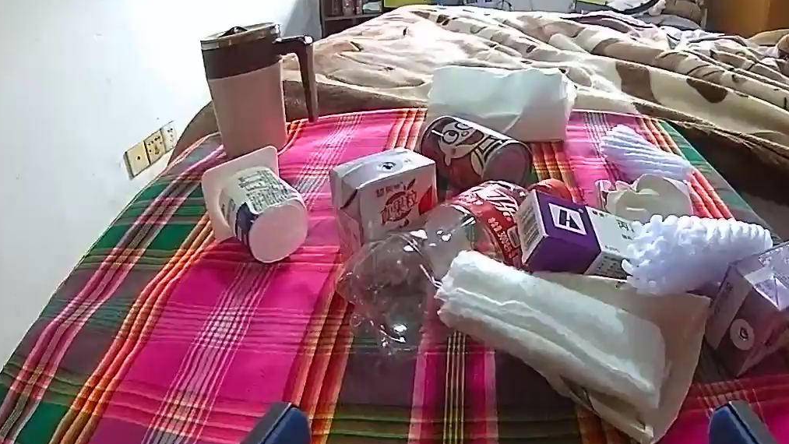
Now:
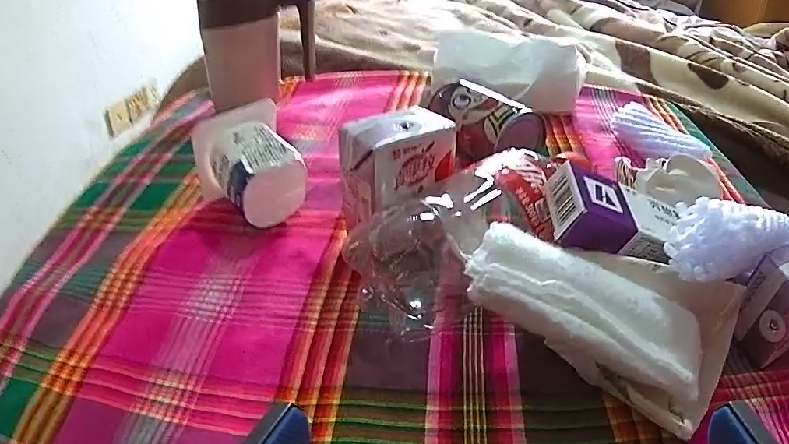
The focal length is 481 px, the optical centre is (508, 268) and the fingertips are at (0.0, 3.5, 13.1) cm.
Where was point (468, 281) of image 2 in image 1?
[440, 305]
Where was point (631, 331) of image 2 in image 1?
[590, 345]
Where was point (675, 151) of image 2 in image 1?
[654, 170]
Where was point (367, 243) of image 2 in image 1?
[352, 274]
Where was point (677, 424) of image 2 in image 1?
[639, 431]
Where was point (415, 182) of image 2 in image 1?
[401, 217]
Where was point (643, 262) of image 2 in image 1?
[607, 280]
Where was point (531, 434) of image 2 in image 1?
[505, 443]
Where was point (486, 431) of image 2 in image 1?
[463, 441]
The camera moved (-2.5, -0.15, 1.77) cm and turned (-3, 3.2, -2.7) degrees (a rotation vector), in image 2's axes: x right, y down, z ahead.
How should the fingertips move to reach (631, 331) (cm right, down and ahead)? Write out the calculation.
Same point in image 1: (590, 345)
Lens distortion: small
Without the rotation = (590, 345) rotated by (3, -3.2, 2.7) degrees = (559, 322)
Parallax in x = 559 − 631 = -72 px
Pixels from centre = 559 − 508 = 51 px
Depth = (focal length × move right − pixels from centre × move ahead) / parallax = (481 × (-2.5) − 51 × 1.77) / (-72) = (-1202.5 − 90.27) / (-72) = -1292.77 / (-72) = 18.0 cm
Right of the camera = (x − centre x) × depth / focal length = (631 − 508) × 18.0 / 481 = 4.6 cm
Down from the camera = (y − centre y) × depth / focal length = (331 − 268) × 18.0 / 481 = 2.4 cm
Offset = (right, down, depth) − fingertips = (4.6, 2.4, 18.0) − (0.0, 3.5, 13.1) = (4.6, -1.1, 4.9) cm
Between the fingers? no
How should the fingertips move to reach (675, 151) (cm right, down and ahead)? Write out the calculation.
Same point in image 1: (654, 170)
Lens distortion: too large to triangulate
Estimated depth ≈ 33.0 cm
Right of the camera ≈ 12.3 cm
Down from the camera ≈ -8.6 cm
Offset = (right, down, depth) − fingertips = (12.3, -8.6, 33.0) − (0.0, 3.5, 13.1) = (12.3, -12.1, 19.9) cm
Between the fingers? no
